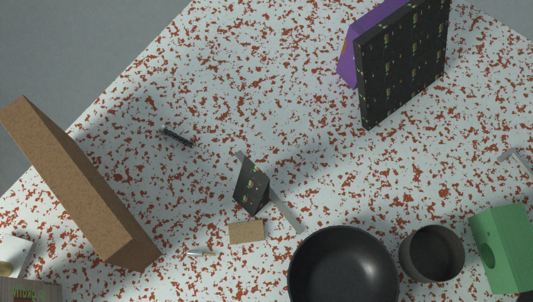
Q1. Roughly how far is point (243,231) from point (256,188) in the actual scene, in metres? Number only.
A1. 0.093

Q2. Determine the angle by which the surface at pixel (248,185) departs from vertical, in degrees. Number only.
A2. 14

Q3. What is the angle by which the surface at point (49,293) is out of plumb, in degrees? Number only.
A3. 0

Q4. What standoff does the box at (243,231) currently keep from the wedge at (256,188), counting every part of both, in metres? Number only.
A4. 0.005

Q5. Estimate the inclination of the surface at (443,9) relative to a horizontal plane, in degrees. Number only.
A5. 68

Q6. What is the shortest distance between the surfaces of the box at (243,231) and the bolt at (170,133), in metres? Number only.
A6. 0.129

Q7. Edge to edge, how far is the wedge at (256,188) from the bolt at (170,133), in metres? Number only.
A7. 0.097

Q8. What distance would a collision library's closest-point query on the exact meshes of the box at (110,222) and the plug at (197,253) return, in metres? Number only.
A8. 0.037

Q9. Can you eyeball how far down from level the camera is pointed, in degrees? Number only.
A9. 72

